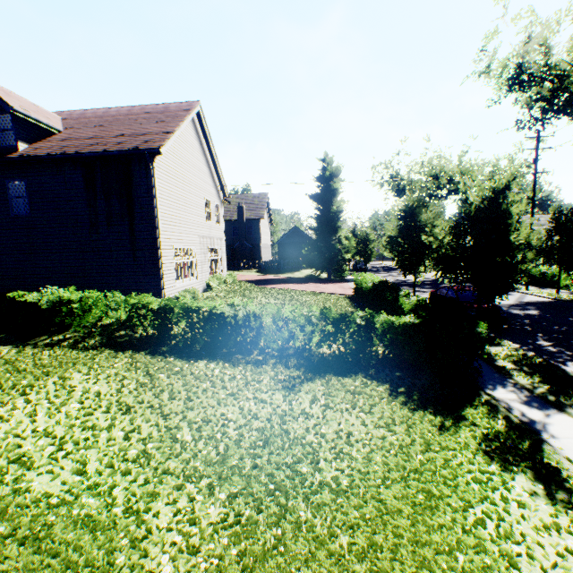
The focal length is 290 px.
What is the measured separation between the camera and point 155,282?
13320 mm

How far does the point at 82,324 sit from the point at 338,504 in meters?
10.4

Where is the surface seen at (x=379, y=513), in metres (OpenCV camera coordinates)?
(1.24, 3.03, 3.83)

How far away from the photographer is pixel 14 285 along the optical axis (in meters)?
13.9

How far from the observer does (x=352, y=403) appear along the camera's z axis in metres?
6.64

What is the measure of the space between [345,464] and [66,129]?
19.8 meters

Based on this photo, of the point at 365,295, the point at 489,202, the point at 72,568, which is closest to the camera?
the point at 72,568

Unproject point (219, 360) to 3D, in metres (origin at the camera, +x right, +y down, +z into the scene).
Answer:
(-1.95, 2.16, 8.38)

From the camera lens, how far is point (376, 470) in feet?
15.3

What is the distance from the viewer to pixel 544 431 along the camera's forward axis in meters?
5.93

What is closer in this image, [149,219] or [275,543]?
[275,543]

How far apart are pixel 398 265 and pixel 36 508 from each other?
61.1 feet

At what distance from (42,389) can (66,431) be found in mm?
2064

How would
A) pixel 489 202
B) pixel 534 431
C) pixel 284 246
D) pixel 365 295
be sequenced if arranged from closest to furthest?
pixel 534 431, pixel 489 202, pixel 365 295, pixel 284 246

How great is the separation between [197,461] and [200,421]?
1.09 m

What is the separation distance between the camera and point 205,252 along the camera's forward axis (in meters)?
18.7

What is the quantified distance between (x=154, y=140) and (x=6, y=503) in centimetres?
1348

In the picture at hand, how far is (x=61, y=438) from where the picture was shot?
469 cm

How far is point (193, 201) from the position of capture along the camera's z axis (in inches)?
666

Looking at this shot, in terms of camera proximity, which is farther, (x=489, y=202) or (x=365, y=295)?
(x=365, y=295)

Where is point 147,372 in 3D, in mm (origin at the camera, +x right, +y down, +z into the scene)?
(-3533, 2170, 7270)

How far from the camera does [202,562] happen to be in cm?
304

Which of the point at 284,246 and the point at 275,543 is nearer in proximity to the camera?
the point at 275,543
